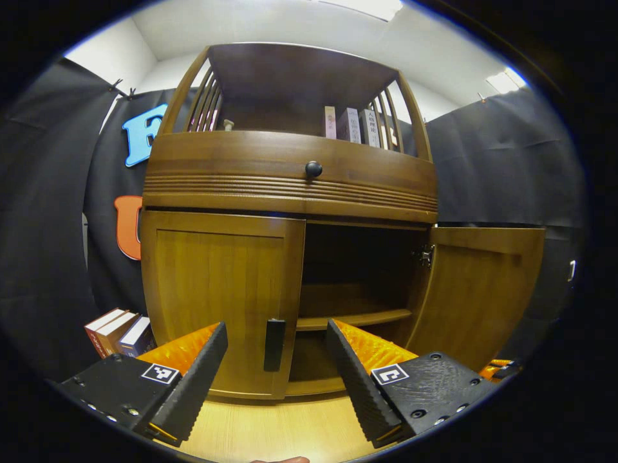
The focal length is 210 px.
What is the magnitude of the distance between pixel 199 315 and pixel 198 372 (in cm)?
26.6

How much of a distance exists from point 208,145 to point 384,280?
54.3 centimetres

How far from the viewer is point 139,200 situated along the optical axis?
1.944 ft

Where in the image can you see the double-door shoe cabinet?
[286, 186]

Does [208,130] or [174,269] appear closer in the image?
[174,269]

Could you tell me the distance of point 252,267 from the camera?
0.301 metres

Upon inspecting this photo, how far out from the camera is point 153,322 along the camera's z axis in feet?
0.862

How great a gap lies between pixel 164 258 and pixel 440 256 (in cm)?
47.5

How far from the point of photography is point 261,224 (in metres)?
0.295

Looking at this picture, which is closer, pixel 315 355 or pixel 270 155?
pixel 270 155

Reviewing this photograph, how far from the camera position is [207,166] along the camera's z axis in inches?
10.83

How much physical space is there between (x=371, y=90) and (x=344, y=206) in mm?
633

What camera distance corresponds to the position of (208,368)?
0.083m

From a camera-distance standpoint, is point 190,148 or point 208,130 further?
point 208,130

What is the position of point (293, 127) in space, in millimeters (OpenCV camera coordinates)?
(-52, -481, 739)

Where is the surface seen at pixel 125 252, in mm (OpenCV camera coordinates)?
(-718, 94, 566)

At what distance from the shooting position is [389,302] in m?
0.442

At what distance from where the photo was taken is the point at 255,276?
303 millimetres
